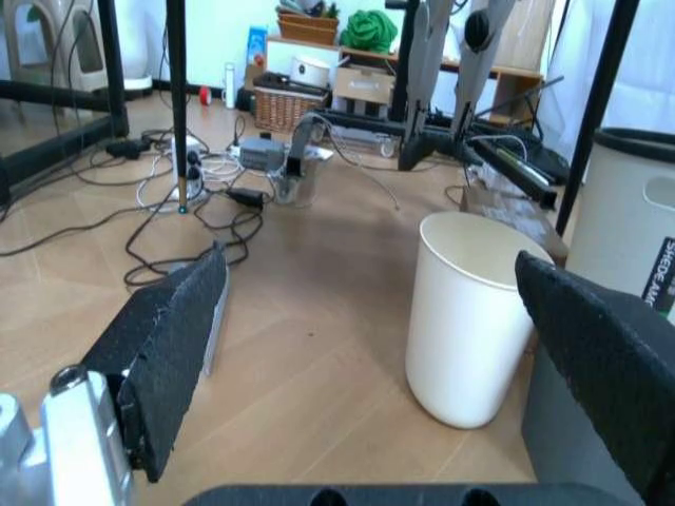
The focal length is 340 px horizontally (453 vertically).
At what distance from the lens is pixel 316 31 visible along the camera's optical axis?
7.155 feet

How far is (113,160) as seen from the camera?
142.6 cm

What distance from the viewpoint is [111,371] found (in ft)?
0.218

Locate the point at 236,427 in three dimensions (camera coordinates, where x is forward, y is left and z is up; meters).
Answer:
(0.588, 0.169, -0.228)

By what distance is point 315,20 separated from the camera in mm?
2168

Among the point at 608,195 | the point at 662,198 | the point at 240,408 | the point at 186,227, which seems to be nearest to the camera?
the point at 662,198

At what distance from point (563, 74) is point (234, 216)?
6.550 feet

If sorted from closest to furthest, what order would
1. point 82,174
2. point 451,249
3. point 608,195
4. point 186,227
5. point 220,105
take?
1. point 608,195
2. point 451,249
3. point 186,227
4. point 82,174
5. point 220,105

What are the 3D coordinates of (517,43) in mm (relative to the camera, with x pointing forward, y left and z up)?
(2181, -1176, 1005)

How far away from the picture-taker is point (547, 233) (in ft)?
2.651

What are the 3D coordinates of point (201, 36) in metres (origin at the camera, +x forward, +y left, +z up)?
(2.484, 0.969, 1.184)

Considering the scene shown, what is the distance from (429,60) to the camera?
1093mm

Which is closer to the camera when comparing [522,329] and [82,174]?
[522,329]

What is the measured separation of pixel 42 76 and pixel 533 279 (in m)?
2.481

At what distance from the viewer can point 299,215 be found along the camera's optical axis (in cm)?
125.2

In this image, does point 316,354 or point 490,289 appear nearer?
point 490,289

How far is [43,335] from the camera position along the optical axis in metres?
0.686

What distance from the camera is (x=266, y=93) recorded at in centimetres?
202.3

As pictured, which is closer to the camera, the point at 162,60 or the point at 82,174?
the point at 82,174

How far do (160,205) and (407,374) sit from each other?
0.944 metres

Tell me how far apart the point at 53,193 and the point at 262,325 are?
0.913 meters

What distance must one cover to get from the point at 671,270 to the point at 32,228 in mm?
1392

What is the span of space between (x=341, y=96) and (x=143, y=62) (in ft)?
4.550
